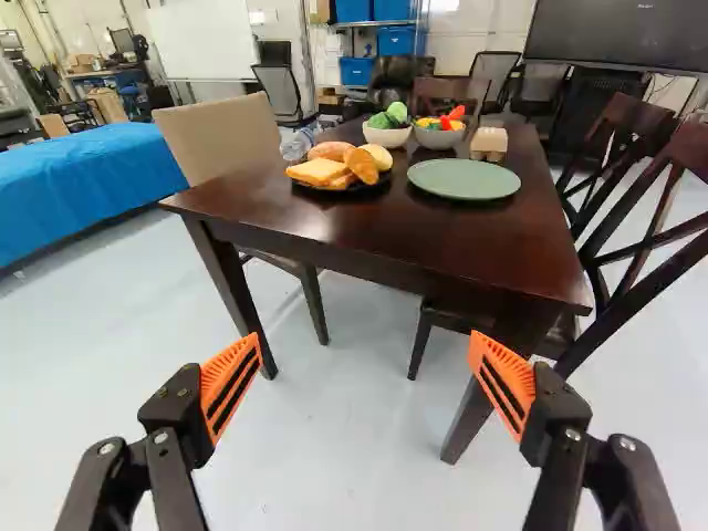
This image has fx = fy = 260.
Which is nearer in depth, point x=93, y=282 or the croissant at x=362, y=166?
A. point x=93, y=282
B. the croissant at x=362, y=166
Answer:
B. the croissant at x=362, y=166
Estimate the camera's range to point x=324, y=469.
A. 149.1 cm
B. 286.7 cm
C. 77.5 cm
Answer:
C. 77.5 cm
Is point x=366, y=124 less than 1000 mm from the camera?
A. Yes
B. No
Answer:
A. Yes
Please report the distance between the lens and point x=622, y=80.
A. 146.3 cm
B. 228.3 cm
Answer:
B. 228.3 cm
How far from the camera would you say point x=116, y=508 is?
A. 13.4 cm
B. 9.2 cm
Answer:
B. 9.2 cm
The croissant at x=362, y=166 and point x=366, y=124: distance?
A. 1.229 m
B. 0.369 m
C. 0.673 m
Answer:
B. 0.369 m
